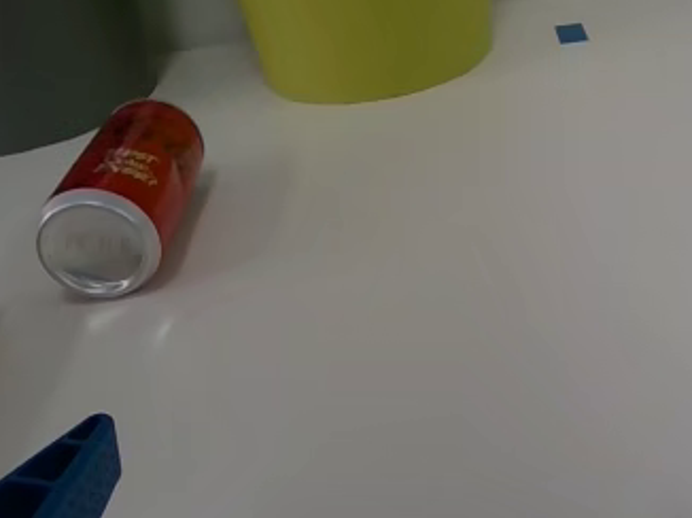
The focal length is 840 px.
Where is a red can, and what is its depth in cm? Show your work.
Pixel: (119, 209)
Edge pixels: (68, 171), (177, 223)
Size in the image = √((177 - 68)² + (223 - 171)²) = 121 px
Physical size ≈ 5.0 cm
Distance from the camera = focal length · physical size / size in the image = 840 · 5.0 / 121 = 34.7 cm
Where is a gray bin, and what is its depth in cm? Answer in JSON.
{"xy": [26, 5], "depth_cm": 49.1}
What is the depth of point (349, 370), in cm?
29.4
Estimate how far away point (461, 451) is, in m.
0.253
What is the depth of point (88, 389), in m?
0.305
